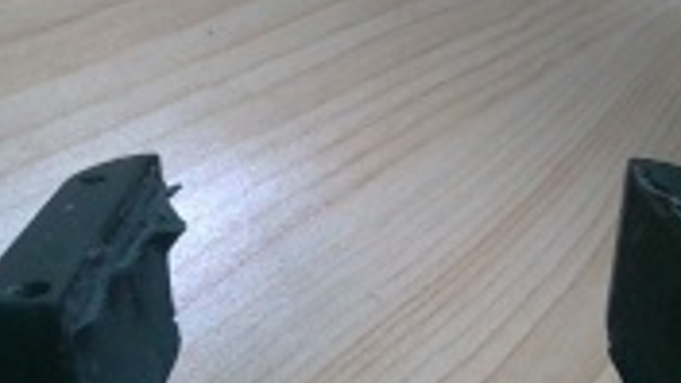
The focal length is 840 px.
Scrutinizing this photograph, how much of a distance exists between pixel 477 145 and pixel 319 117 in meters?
0.045

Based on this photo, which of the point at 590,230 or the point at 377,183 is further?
the point at 590,230

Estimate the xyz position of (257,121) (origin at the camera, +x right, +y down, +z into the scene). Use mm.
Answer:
(-18, -15, 185)

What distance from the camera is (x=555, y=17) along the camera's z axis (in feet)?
0.874

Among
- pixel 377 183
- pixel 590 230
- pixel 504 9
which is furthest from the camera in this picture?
pixel 504 9

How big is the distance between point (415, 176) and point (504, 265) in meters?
0.029

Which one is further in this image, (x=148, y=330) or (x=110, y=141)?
(x=110, y=141)

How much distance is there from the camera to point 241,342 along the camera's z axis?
15.3 cm

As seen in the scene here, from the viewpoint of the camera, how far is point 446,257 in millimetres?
188

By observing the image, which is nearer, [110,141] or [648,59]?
[110,141]

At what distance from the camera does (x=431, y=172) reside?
201 mm

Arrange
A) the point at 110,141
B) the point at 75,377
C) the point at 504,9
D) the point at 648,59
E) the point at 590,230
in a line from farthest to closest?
the point at 648,59, the point at 504,9, the point at 590,230, the point at 110,141, the point at 75,377

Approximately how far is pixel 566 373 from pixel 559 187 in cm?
5.5

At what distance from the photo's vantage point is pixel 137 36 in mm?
183

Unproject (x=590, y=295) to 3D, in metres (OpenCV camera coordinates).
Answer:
(0.060, 0.025, 0.201)

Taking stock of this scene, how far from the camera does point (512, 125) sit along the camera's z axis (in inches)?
8.87

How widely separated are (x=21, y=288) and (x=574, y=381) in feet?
0.456

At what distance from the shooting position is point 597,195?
0.225 m

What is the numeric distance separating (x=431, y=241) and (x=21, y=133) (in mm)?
88

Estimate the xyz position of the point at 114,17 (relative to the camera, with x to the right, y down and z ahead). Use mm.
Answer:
(-49, -38, 184)

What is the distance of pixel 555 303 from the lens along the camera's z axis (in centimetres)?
19.4

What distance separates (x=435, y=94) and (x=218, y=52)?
58mm

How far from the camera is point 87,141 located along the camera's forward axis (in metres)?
0.163
